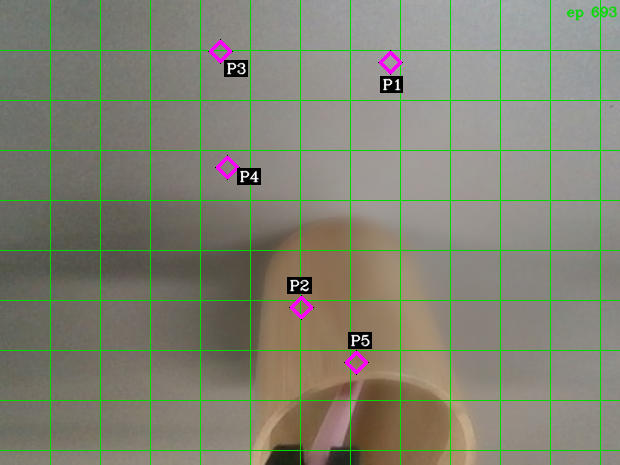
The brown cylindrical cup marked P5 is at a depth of 20 centimeters.
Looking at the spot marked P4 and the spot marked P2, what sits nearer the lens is the spot marked P2.
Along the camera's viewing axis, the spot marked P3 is 27 centimeters out.
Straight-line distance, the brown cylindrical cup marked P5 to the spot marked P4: 13 centimeters.
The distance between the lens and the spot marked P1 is 28 centimeters.
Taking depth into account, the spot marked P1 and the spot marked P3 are 7 centimeters apart.
